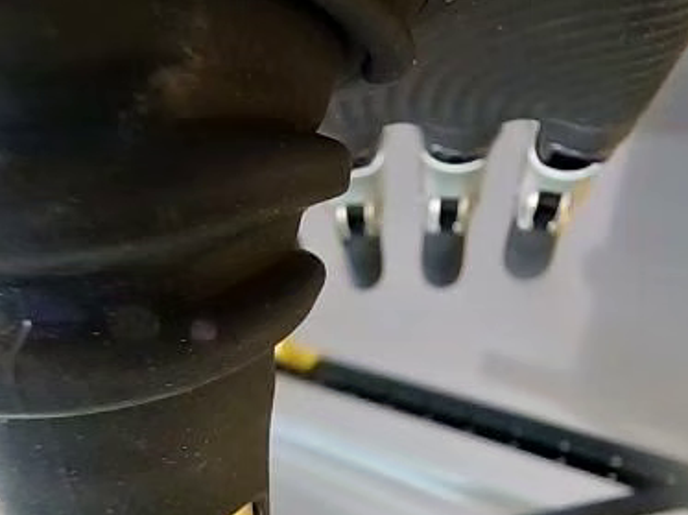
Operator: I'd like to know the distance between the spot at pixel (618,135) and the spot at pixel (279,203). Report lengths in cm.
Robot: roughly 7.4 centimetres
Operator: is the spot at pixel (69,248) further away than 4.3 centimetres from cam
Reply YES or NO.
Robot: YES
Operator: How much farther from the viewer is the spot at pixel (618,135) than the spot at pixel (23,386), in cm?
Robot: roughly 5.0 centimetres
Operator: Work out how far the spot at pixel (23,386) is from the spot at pixel (633,2). Report lengths in cm.
Robot: roughly 8.0 centimetres
Operator: how far apart the spot at pixel (342,45) and the spot at pixel (69,248)
Report lengths in cm.
Robot: roughly 3.9 centimetres
